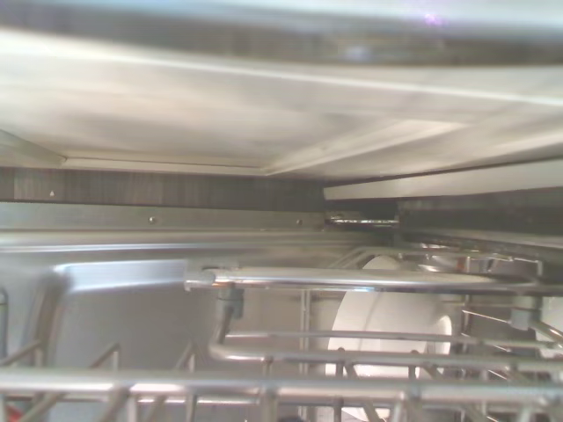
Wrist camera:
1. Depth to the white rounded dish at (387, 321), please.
Approximately 45.8 centimeters.
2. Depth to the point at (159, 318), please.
Approximately 43.9 centimeters.
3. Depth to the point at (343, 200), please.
Approximately 66.7 centimeters.
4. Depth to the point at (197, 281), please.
Approximately 25.5 centimeters.
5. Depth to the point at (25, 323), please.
Approximately 37.0 centimeters.
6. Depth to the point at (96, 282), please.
Approximately 40.7 centimeters.
